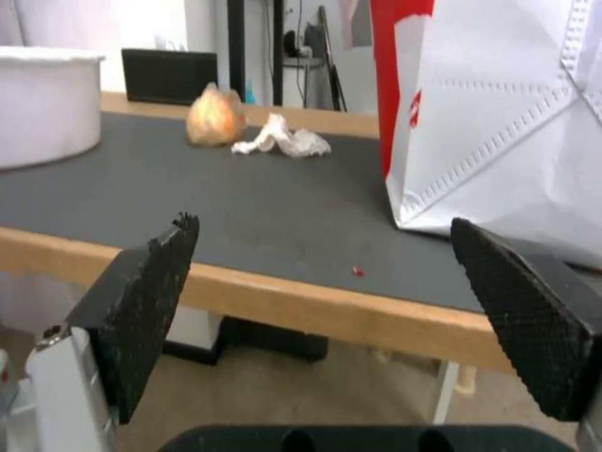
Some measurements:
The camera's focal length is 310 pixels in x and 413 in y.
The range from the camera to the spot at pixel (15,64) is 12.5 in.
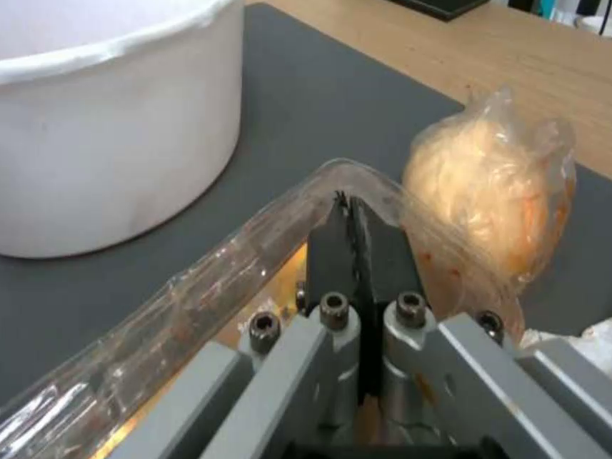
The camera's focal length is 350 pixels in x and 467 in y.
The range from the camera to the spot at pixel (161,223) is 8.7 in.
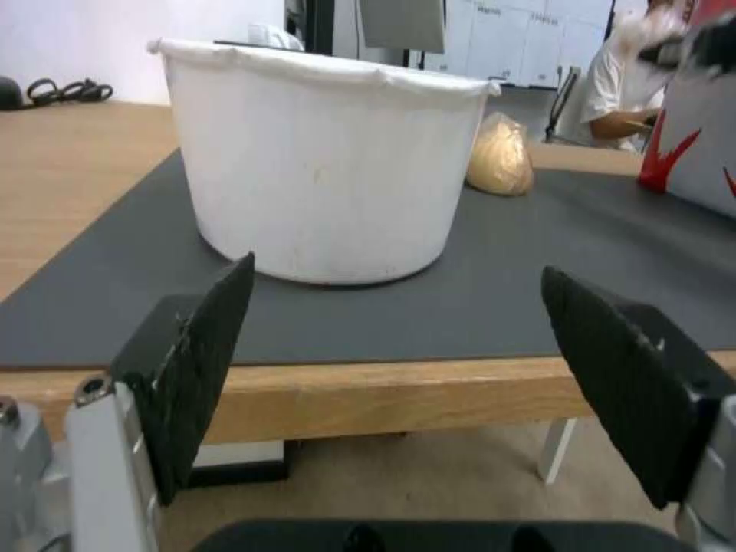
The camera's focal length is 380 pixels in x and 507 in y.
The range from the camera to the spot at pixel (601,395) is 3.9 in.
